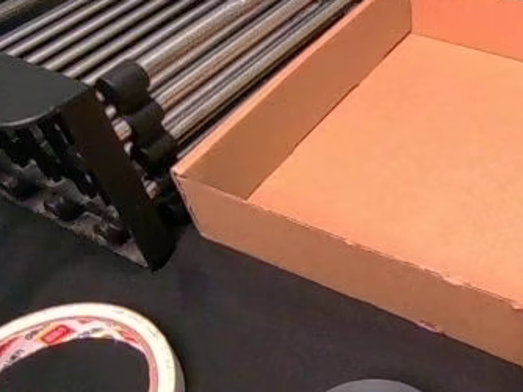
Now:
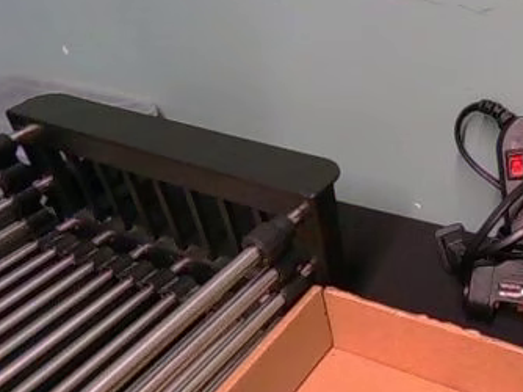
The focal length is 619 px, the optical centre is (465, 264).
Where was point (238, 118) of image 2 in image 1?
out of view
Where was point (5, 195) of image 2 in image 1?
out of view
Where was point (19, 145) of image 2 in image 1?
out of view
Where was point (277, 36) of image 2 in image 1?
out of view
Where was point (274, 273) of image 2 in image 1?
out of view
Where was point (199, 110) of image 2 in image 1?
out of view
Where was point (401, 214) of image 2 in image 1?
out of view
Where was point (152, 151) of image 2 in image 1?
out of view
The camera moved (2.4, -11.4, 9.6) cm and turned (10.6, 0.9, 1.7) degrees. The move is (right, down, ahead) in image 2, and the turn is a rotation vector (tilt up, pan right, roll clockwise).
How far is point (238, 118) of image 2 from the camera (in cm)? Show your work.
Match in image 1: out of view, so can't triangulate
Depth ≈ 42.3 cm
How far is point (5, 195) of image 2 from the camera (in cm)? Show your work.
Match in image 1: out of view, so can't triangulate
Depth ≈ 34.9 cm
